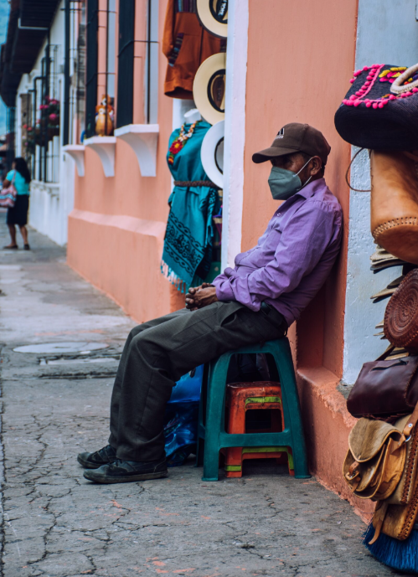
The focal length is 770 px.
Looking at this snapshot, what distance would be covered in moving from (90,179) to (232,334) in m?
8.12

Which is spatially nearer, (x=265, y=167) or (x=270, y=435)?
(x=270, y=435)

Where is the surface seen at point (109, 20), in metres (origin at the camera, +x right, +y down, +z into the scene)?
(-1.17, -3.15, 9.11)

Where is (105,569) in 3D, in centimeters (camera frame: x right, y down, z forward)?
(-32, 88, 243)

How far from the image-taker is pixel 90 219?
34.5 feet

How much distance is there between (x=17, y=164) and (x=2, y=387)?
1051 centimetres

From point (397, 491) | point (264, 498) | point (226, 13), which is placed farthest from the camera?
point (226, 13)

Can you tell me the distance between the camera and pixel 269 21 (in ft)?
14.0

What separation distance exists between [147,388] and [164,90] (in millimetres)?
3234

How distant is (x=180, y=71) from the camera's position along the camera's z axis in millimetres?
5750

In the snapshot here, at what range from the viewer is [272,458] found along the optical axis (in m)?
3.60

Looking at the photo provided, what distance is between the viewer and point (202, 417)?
11.4ft

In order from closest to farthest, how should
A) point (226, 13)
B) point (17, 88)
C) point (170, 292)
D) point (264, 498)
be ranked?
point (264, 498) < point (226, 13) < point (170, 292) < point (17, 88)

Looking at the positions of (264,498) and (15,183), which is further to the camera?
(15,183)

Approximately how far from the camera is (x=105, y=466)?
10.8 ft

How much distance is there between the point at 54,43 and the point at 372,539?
1671 cm

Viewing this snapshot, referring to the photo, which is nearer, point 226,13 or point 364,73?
point 364,73

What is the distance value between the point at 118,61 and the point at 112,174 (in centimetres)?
165

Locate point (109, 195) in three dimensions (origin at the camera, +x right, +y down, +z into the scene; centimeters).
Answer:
(-123, -114, 953)

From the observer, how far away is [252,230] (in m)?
4.48

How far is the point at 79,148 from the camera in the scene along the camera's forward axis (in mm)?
11352

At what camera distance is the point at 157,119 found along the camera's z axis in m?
7.00

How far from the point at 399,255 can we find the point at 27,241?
1348 cm
